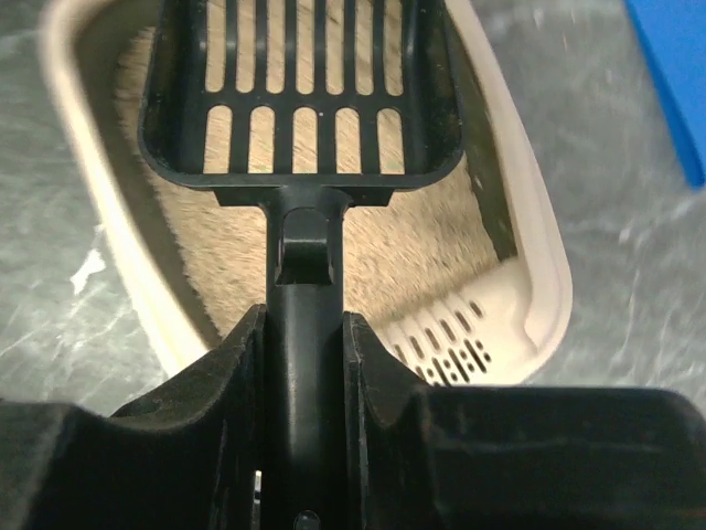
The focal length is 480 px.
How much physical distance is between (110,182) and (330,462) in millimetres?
219

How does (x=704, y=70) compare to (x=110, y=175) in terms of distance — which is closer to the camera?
(x=110, y=175)

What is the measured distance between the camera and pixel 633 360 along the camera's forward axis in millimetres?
428

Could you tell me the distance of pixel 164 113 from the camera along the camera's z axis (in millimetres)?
154

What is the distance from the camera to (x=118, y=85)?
0.34m

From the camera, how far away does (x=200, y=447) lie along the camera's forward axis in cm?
6.4

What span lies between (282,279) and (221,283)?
252 millimetres

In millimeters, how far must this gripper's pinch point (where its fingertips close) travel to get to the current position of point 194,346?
170

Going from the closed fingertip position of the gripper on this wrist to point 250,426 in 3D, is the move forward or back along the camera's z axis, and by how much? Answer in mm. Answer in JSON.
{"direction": "back", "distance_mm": 47}

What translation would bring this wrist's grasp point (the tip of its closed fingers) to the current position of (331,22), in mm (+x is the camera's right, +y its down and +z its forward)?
(4, -109, 31)

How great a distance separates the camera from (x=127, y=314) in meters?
0.38

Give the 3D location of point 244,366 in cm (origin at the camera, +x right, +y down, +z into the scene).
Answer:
(-2.3, 2.2, 10.2)

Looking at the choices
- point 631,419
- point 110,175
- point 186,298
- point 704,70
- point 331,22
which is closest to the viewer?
point 631,419

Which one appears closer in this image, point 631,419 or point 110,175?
point 631,419

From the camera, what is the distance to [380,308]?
15.03 inches

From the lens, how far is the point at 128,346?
0.38 m

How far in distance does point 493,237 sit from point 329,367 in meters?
0.29

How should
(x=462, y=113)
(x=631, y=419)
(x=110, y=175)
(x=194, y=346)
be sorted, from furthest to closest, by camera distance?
(x=194, y=346) > (x=110, y=175) > (x=462, y=113) > (x=631, y=419)

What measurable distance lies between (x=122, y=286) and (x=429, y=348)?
0.24 meters

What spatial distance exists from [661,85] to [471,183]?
0.597 ft

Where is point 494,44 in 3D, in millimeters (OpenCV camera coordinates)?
(114, -177, 388)

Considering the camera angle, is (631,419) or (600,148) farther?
(600,148)

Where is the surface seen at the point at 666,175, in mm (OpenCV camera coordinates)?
(266, -76, 415)

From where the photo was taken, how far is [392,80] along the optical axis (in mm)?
182

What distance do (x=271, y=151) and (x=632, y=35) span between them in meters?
0.38

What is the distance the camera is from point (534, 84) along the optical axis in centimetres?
39.4

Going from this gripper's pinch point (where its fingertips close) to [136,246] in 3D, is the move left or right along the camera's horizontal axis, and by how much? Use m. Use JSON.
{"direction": "left", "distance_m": 0.112}
